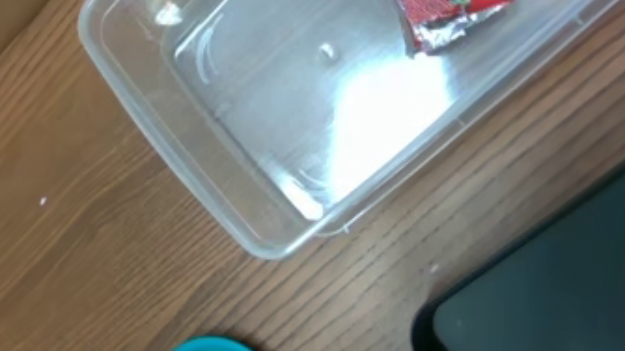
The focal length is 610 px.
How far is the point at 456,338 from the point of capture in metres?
0.39

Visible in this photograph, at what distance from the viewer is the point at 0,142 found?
468 millimetres

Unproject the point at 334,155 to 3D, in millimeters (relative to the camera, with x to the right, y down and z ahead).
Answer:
(13, -13, 411)

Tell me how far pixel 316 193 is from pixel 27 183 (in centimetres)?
23.7

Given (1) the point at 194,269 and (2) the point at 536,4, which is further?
(1) the point at 194,269

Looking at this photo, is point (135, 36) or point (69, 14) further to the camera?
point (69, 14)

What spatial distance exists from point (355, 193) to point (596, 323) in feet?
0.52

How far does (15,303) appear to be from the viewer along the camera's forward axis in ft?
1.52

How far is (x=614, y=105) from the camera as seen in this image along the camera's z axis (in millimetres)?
379

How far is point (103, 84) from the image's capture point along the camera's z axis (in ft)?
1.48

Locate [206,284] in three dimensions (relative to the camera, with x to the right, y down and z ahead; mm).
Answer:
(-77, 79, 429)

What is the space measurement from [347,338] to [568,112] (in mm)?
195

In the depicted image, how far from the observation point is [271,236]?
374mm

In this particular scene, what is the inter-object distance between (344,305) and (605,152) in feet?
0.60

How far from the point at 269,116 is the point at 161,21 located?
98 millimetres

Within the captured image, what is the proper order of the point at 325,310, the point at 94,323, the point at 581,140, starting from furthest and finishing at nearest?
the point at 94,323, the point at 325,310, the point at 581,140

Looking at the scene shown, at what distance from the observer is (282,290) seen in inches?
16.41

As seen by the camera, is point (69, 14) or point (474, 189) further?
point (69, 14)

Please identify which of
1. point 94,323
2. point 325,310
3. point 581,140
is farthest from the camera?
point 94,323

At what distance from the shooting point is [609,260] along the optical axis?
0.38 meters

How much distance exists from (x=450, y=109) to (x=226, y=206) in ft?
0.42

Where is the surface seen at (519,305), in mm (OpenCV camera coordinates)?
(123, 79, 384)

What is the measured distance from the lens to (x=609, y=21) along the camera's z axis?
381 millimetres
